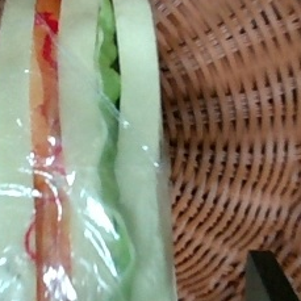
The wrapped sandwich at pixel x=80, y=207 appears at a camera distance of 5.4 in.
From the lens, the spot at pixel x=103, y=168 is about 5.6 in away.
Comparing the spot at pixel x=50, y=53 with the spot at pixel x=176, y=51, the object at greater depth is the spot at pixel x=176, y=51.
The wrapped sandwich at pixel x=80, y=207 and the spot at pixel x=176, y=160 sit about 2.9 in from each other.
The distance between the lens and the spot at pixel x=189, y=140 is 7.9 in.
Out of the spot at pixel x=176, y=160 and the spot at pixel x=254, y=18, closest to the camera is the spot at pixel x=254, y=18.
Relative to the camera, the spot at pixel x=138, y=188 sits at a depth of 5.7 in.
